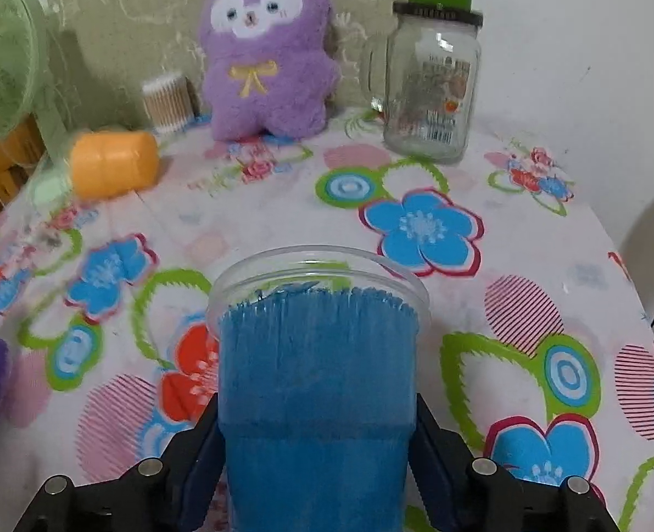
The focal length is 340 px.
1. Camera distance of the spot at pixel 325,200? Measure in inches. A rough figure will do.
10
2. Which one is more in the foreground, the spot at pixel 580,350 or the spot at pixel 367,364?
spot at pixel 367,364
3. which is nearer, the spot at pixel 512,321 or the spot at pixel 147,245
spot at pixel 512,321
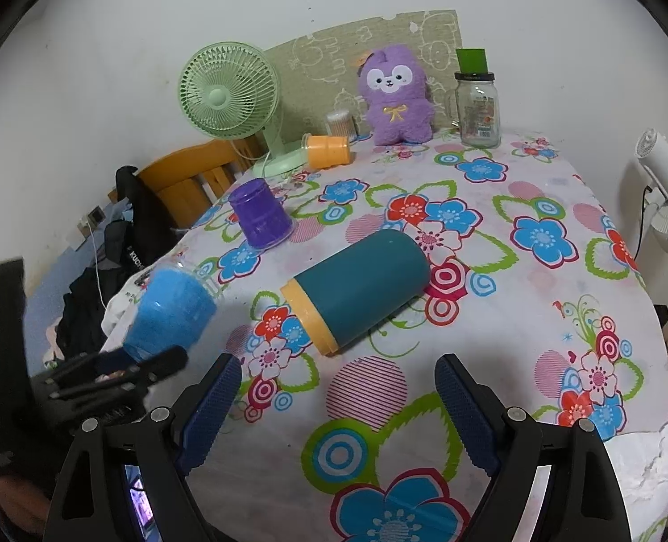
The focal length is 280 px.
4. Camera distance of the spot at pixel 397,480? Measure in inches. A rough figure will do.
5
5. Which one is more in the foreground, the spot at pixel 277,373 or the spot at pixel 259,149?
spot at pixel 277,373
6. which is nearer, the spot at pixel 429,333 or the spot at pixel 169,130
spot at pixel 429,333
